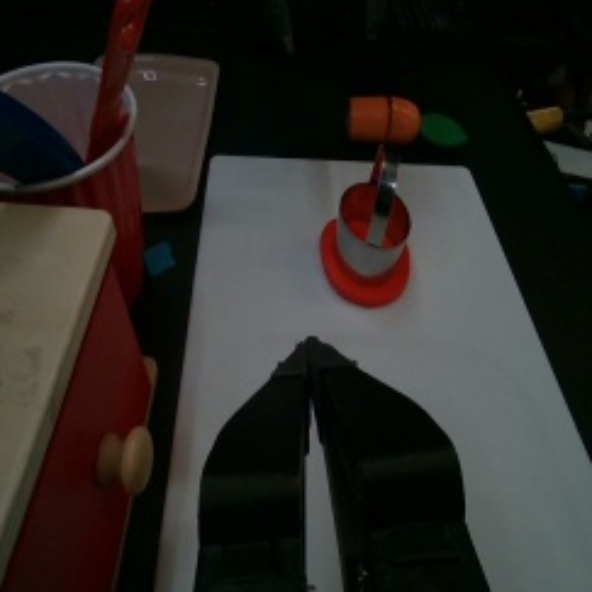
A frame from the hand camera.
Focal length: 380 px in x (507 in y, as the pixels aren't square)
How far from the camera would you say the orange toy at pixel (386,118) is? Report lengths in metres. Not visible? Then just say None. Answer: 0.395 m
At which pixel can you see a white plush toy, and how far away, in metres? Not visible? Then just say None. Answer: None
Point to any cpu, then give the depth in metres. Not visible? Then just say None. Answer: None
